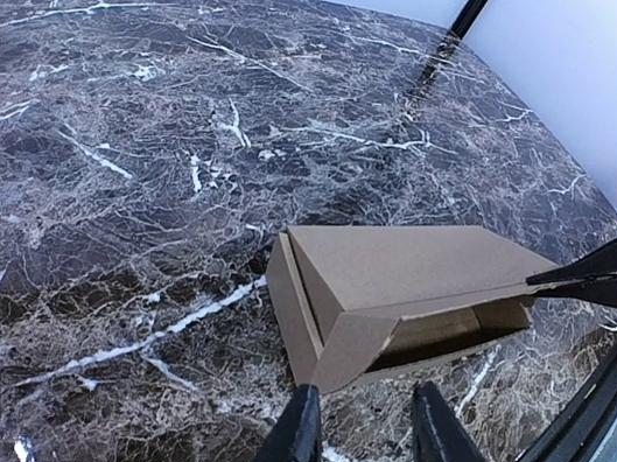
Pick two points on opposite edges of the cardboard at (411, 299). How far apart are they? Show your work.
Real span ≈ 10.1 cm
Endpoints: (411, 226), (411, 369)
Apparent span = 369 - 226 = 143 px
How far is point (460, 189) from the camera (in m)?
0.452
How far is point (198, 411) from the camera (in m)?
0.193
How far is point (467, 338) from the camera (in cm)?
28.7
